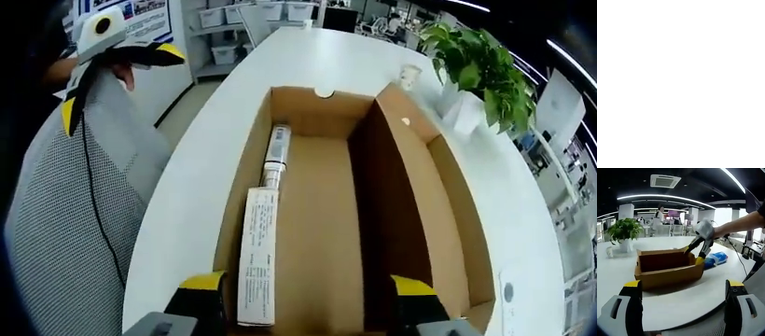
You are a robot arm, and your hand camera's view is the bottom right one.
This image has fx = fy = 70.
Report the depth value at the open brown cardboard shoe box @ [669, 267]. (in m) 0.417 metres
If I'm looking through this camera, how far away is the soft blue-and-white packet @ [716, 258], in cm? 47.4 centimetres
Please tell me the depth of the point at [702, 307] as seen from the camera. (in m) 0.200 metres
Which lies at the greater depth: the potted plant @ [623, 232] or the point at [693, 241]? The potted plant @ [623, 232]
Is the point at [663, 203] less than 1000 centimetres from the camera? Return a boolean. True
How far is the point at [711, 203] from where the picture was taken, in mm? 4377 millimetres
